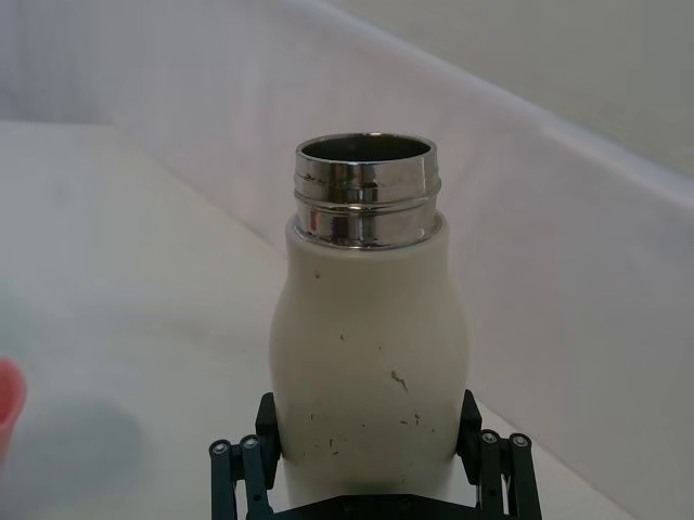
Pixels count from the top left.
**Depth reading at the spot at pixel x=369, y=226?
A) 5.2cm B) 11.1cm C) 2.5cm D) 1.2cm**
B

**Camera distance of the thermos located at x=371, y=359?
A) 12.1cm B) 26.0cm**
A

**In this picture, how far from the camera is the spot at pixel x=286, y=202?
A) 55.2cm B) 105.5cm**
A

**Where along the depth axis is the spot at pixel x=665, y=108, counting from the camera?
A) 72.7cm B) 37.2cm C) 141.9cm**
B

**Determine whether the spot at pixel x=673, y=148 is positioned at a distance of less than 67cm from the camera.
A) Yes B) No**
A

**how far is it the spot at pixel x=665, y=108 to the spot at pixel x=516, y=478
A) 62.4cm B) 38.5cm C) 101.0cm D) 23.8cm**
B

